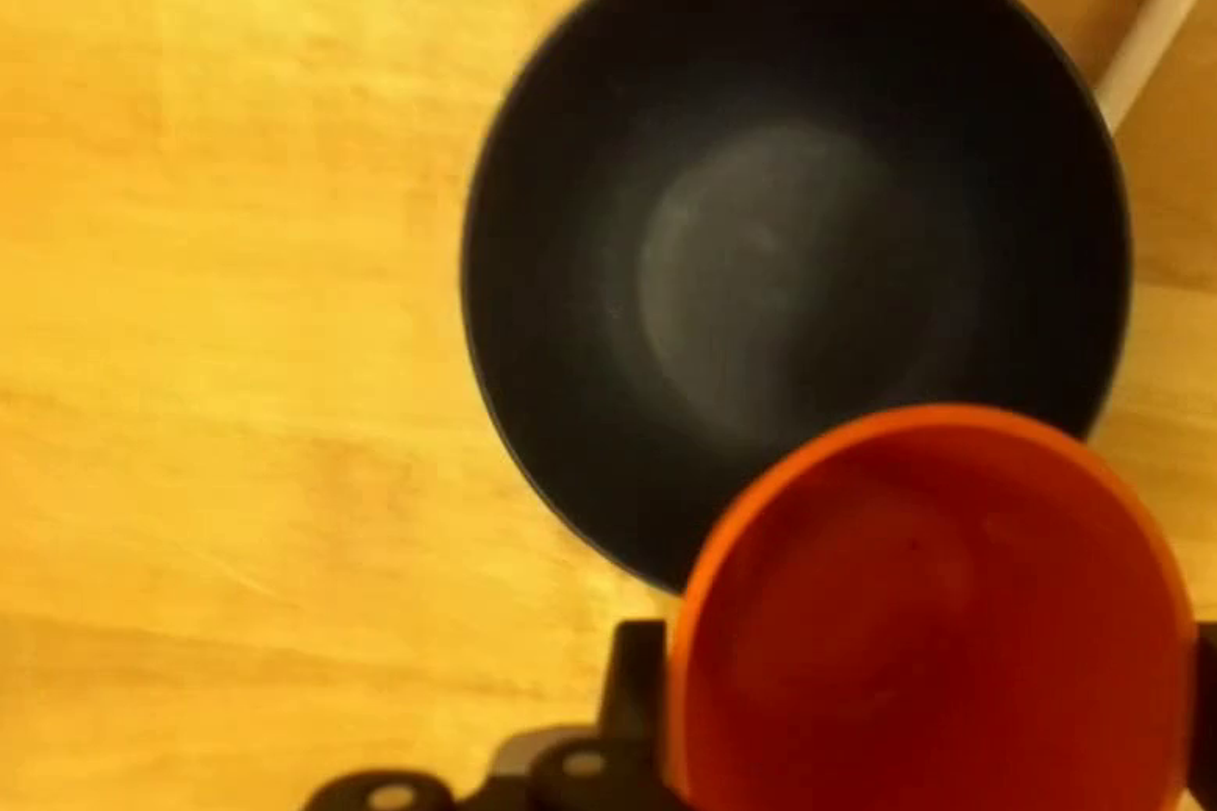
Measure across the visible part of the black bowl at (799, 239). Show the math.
Real span ≈ 16.9 cm
Edges: (472, 353), (1097, 114)
Span in pixels = sqrt((1097 - 472)^2 + (353 - 114)^2) = 669 px
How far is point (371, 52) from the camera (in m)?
0.342
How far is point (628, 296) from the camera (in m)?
0.356
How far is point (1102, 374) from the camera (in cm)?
29.8
